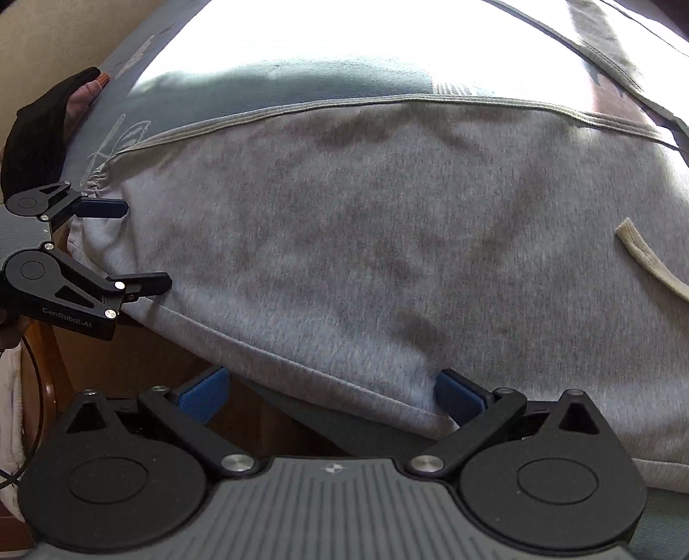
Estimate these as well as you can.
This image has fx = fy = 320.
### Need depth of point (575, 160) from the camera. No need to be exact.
The depth is 14 centimetres.

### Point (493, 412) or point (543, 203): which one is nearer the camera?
Point (493, 412), by the look of it.

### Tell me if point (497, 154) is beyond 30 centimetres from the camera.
No.

